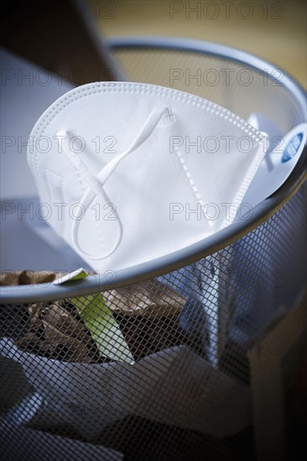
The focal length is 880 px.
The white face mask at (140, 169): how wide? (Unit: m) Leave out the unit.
0.145
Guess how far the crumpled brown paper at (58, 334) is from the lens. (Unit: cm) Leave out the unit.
54.2
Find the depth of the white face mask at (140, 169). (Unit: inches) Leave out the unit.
22.1
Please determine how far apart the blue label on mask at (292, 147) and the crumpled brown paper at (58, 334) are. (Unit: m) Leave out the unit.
0.203
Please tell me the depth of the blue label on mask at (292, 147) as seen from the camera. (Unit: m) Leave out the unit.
0.598
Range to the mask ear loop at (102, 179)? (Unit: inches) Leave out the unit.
21.6
